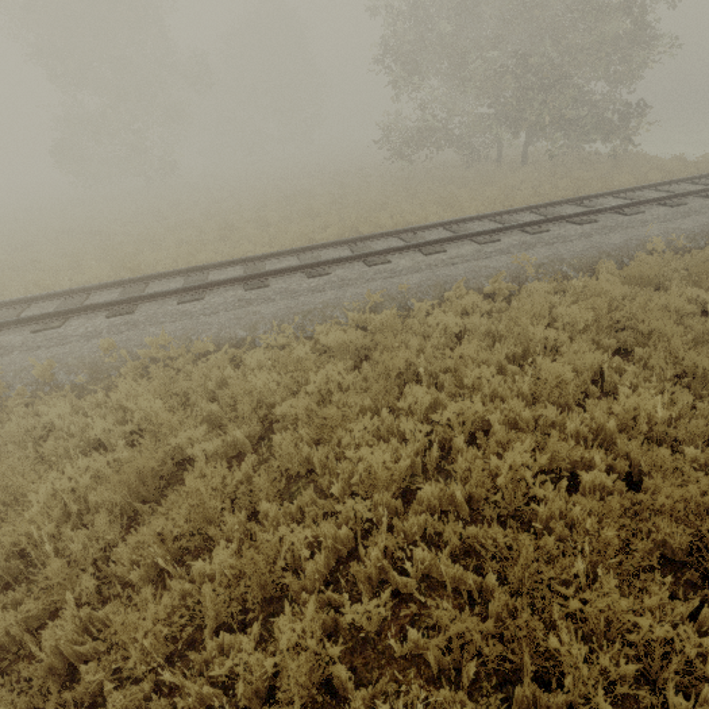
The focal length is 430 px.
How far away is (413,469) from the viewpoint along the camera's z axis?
16.5 feet

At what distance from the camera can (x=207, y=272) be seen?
10817 mm

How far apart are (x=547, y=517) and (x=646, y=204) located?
1098 centimetres

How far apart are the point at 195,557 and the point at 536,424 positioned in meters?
4.21

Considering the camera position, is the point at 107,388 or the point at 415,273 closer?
the point at 107,388

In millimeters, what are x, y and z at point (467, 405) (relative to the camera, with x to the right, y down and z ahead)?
(1329, 596, 5010)

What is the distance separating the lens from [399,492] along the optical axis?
4607 mm

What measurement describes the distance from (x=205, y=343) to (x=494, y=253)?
6.61 m

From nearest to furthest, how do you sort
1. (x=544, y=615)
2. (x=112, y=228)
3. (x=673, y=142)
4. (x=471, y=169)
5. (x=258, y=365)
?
1. (x=544, y=615)
2. (x=258, y=365)
3. (x=112, y=228)
4. (x=471, y=169)
5. (x=673, y=142)

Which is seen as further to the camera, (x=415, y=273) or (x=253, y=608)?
(x=415, y=273)

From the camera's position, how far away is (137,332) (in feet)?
27.7

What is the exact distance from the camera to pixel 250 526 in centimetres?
436

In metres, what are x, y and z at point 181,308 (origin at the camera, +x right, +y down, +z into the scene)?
(-3.52, -0.94, 8.94)

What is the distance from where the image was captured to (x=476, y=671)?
3.24 meters

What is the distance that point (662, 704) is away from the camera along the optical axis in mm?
2912

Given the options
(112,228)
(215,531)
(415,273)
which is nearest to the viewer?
(215,531)

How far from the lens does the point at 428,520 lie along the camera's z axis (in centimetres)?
433

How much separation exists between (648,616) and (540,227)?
9.62 m

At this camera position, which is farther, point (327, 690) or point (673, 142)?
point (673, 142)

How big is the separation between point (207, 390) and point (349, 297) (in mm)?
3344

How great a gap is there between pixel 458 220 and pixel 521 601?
10.4 metres

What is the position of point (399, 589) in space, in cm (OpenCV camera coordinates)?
(40, 208, 385)

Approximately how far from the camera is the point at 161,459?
5.48 metres
